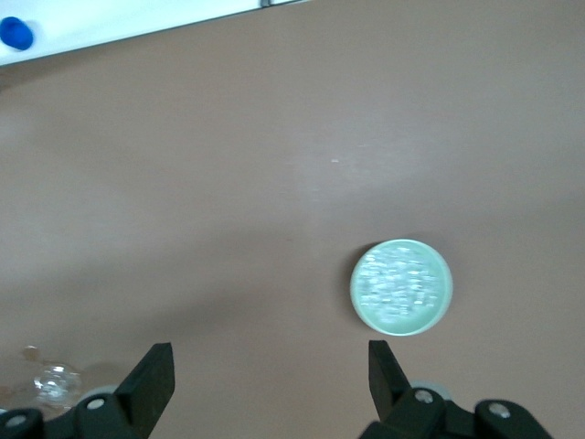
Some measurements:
The bowl at [401, 287] — depth?
1: 0.282 metres
2: 0.512 metres
2: 0.512 metres

Work out how far the surface at [57, 16] is from the camera's viewpoint.
1: 1.025 metres
2: 0.511 metres
2: 0.511 metres

depth of the surface at [56, 387]
1: 0.258 metres
2: 0.122 metres
3: 0.546 metres
3: 0.546 metres

How distant is the bowl at [401, 287] from the surface at [56, 387]?
1: 1.855 metres
2: 1.239 metres
3: 0.552 metres
4: 0.827 metres
3: 0.552 metres

